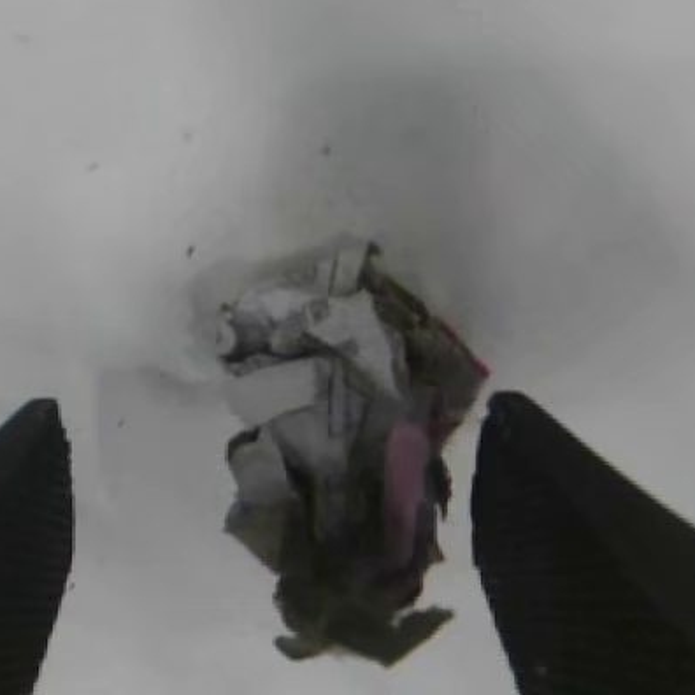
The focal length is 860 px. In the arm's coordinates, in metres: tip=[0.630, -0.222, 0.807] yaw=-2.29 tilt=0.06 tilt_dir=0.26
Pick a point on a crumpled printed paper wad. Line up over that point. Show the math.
Crumpled printed paper wad: pixel (334, 441)
Going straight down, the gripper lands at: (266, 421)
Offset right in the picture ~ 0.008 m
Offset up in the picture ~ 0.007 m, ignoring height (the point only appears below the landing spot because of the viewpoint)
Picture right, in the arm's axes = (cos(yaw), sin(yaw)) = (cos(-2.29), sin(-2.29)) = (-0.659, -0.752)
Picture up, in the arm's axes = (-sin(yaw), cos(yaw)) = (0.752, -0.659)
Move = offset right * picture right + offset up * picture up = 0.008 * (-0.659, -0.752) + 0.007 * (0.752, -0.659) = (0.000, -0.011) m
Target = tip + move = (0.630, -0.222) + (0.000, -0.011) = (0.630, -0.233) m
Distance to move = sqrt(0.000**2 + (-0.011)**2) = 0.011 m
Lined up already (within 0.02 m)? 0.011 < 0.02, so yes
